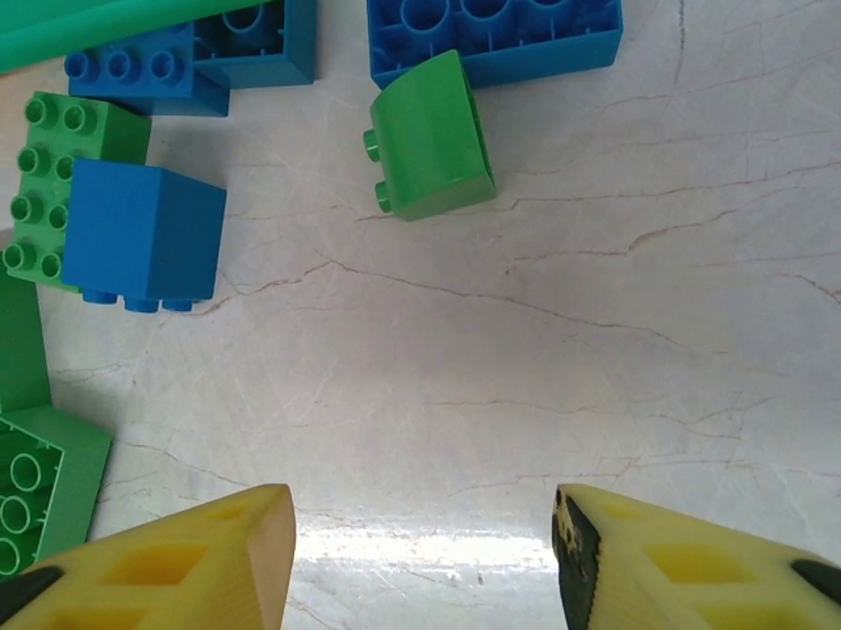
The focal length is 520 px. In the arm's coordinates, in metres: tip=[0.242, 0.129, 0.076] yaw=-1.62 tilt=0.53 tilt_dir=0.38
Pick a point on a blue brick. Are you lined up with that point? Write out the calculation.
Blue brick: pixel (255, 46)
Going straight down, the gripper lands at: (472, 434)
Offset right in the picture ≈ -0.062 m
Offset up in the picture ≈ 0.119 m
Picture right, in the arm's axes = (cos(yaw), sin(yaw)) = (cos(-1.62), sin(-1.62)) = (-0.049, -0.999)
Picture up, in the arm's axes = (-sin(yaw), cos(yaw)) = (0.999, -0.049)
Move = offset right * picture right + offset up * picture up = -0.062 * (-0.049, -0.999) + 0.119 * (0.999, -0.049) = (0.122, 0.056) m
Goal = tip + move = (0.242, 0.129) + (0.122, 0.056) = (0.364, 0.185) m
Length of the move = sqrt(0.122^2 + 0.056^2) = 0.134 m
Lined up (within 0.02 m)? 0.134 >= 0.02, so no
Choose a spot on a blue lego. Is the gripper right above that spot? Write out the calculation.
Blue lego: pixel (506, 40)
Going straight down, the gripper lands at: (472, 434)
Offset right in the picture ≈ 0.014 m
Offset up in the picture ≈ 0.110 m
Picture right, in the arm's axes = (cos(yaw), sin(yaw)) = (cos(-1.62), sin(-1.62)) = (-0.049, -0.999)
Picture up, in the arm's axes = (-sin(yaw), cos(yaw)) = (0.999, -0.049)
Move = offset right * picture right + offset up * picture up = 0.014 * (-0.049, -0.999) + 0.110 * (0.999, -0.049) = (0.109, -0.019) m
Goal = tip + move = (0.242, 0.129) + (0.109, -0.019) = (0.351, 0.110) m
Length of the move = sqrt(0.109^2 + (-0.019)^2) = 0.111 m
Lined up (within 0.02 m)? 0.111 >= 0.02, so no
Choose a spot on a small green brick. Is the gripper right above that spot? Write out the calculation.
Small green brick: pixel (71, 127)
Going straight down, the gripper lands at: (472, 434)
Offset right in the picture ≈ -0.125 m
Offset up in the picture ≈ 0.099 m
Picture right, in the arm's axes = (cos(yaw), sin(yaw)) = (cos(-1.62), sin(-1.62)) = (-0.049, -0.999)
Picture up, in the arm's axes = (-sin(yaw), cos(yaw)) = (0.999, -0.049)
Move = offset right * picture right + offset up * picture up = -0.125 * (-0.049, -0.999) + 0.099 * (0.999, -0.049) = (0.105, 0.120) m
Goal = tip + move = (0.242, 0.129) + (0.105, 0.120) = (0.347, 0.249) m
Length of the move = sqrt(0.105^2 + 0.120^2) = 0.159 m
Lined up (within 0.02 m)? 0.159 >= 0.02, so no
